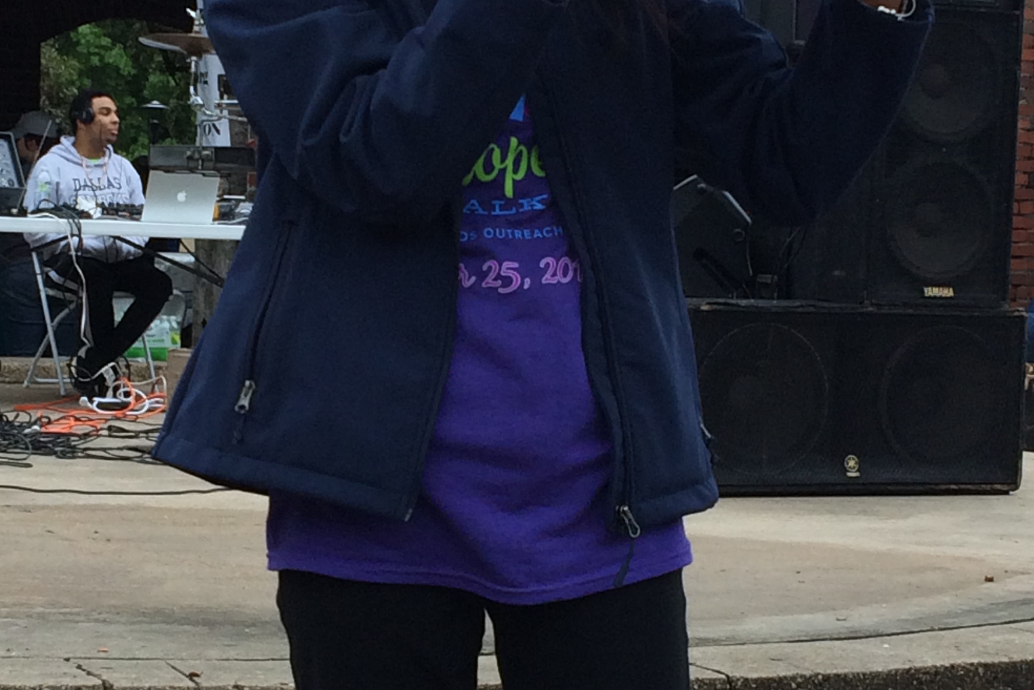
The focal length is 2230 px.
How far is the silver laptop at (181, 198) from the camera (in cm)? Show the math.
Edge pixels: (145, 198), (218, 198)
Actual size ≈ 36.1 cm
Apparent size = 218 − 145 = 73 px
Distance from the camera = focal length × actual size ÷ apparent size = 2230 × 36.1 ÷ 73 = 1102.8 cm
